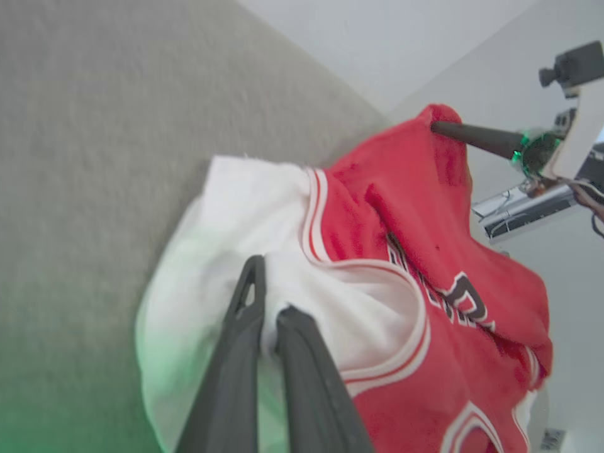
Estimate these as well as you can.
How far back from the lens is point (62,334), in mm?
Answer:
70
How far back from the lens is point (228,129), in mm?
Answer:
136
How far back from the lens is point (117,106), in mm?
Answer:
100
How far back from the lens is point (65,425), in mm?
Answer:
66
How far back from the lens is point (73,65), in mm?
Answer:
93
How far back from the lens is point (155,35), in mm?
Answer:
125
